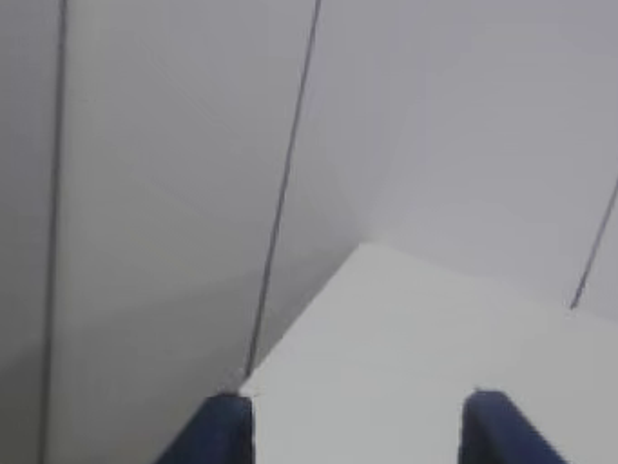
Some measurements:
- Relative to the camera, is point <374, 397> farther off than point <548, 357>?
- No.
- Relative to the camera, is point <6, 307> farther off than point <486, 180>?
- Yes.
- Relative to the camera, is point <241, 167> farther off than point <183, 415>?
- No.
- What's the range from the camera to point <165, 251> (inches)?
- 50.4 in.
